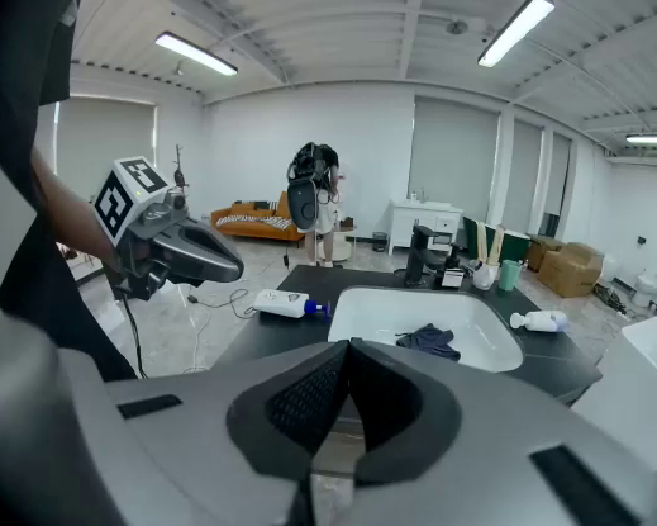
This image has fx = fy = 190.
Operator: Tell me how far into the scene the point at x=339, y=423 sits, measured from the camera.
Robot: The scene depth at the point at x=339, y=423 is 0.8 feet.
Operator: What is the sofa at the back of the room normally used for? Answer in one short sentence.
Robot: It is normally used for sitting or lounging on.
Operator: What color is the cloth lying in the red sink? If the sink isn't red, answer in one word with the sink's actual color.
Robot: White.
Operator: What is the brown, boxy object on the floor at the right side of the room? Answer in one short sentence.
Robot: It is a cardboard box.
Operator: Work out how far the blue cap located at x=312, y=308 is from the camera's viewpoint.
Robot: The blue cap located at x=312, y=308 appears at a camera distance of 1.4 feet.
